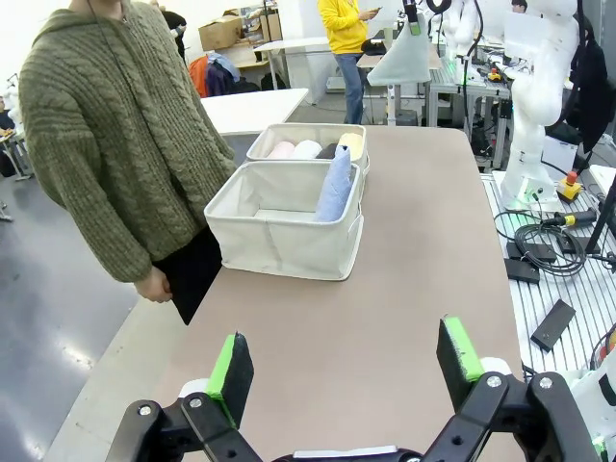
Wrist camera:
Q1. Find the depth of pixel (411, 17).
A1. Approx. 760 millimeters.

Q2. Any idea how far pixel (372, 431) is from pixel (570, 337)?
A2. Approx. 545 millimeters.

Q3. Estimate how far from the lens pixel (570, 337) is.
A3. Approx. 613 millimeters.

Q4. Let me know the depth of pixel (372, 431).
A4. Approx. 436 millimeters.

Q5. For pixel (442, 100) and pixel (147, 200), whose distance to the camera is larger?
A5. Pixel (442, 100).

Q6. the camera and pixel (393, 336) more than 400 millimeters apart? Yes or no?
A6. Yes.

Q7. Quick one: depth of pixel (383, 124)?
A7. Approx. 3598 millimeters.

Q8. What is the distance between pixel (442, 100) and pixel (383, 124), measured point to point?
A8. Approx. 709 millimeters.

